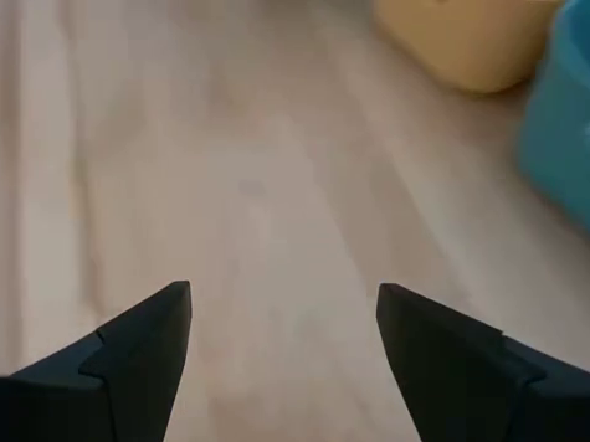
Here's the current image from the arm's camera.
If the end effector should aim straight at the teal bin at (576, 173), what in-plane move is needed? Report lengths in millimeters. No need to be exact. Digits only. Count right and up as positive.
(138, 14)

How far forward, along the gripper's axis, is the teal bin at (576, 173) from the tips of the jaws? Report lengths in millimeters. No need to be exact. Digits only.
84

